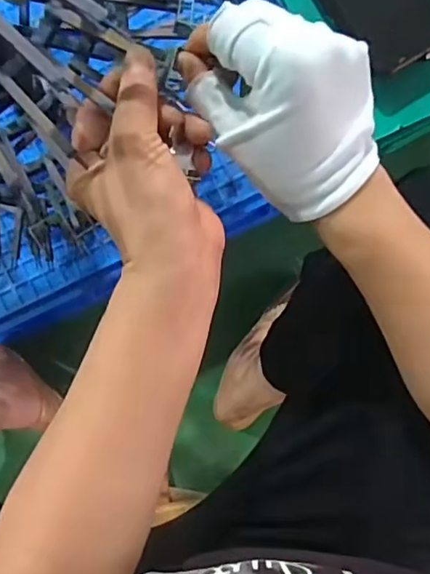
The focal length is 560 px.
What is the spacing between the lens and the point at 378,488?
406mm

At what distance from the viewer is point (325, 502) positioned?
416 mm

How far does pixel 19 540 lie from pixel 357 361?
0.848ft

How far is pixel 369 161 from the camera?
1.067 ft

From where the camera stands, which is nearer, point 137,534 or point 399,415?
point 137,534

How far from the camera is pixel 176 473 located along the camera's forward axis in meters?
0.838

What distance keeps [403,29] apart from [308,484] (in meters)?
0.409

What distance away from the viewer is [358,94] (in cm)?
30.9

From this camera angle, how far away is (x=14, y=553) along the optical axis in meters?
0.289

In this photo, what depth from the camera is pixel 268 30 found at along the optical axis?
0.925 feet

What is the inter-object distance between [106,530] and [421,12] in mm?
500

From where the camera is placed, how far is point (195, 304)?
0.305 m

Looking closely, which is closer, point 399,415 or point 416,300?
point 416,300

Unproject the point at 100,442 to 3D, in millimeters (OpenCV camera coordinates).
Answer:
(-62, 84, 299)

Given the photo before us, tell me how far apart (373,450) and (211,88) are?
0.914ft

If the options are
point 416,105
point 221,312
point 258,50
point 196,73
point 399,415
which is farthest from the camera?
point 221,312

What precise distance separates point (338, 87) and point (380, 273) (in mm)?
108

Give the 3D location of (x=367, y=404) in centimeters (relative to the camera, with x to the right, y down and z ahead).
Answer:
(11.4, 8.8, 41.5)

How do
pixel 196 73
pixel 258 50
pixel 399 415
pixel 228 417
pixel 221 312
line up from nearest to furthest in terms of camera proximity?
1. pixel 258 50
2. pixel 196 73
3. pixel 399 415
4. pixel 228 417
5. pixel 221 312

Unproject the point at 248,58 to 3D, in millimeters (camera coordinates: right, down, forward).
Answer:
(17, -113, 283)

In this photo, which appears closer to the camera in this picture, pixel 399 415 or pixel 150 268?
pixel 150 268

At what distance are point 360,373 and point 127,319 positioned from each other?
0.669 ft

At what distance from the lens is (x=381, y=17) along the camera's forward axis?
0.517 meters
